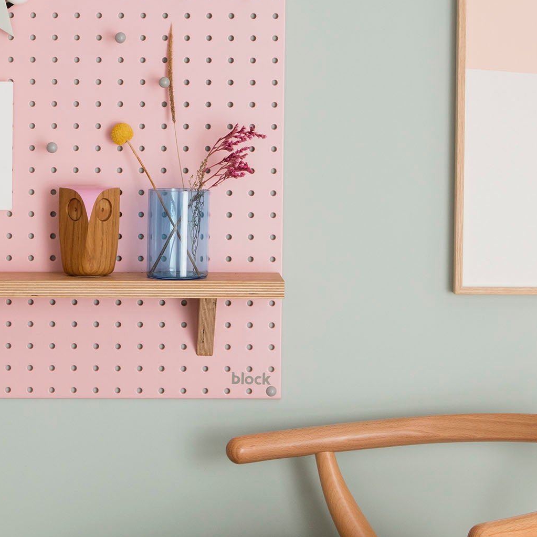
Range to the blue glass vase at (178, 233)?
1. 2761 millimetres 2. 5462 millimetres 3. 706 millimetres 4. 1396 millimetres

4

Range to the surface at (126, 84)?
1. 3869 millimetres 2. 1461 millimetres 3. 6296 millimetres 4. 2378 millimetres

2

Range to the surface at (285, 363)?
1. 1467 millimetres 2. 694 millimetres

1

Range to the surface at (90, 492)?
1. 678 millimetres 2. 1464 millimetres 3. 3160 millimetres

2

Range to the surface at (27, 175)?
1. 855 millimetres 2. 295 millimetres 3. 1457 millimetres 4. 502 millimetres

3

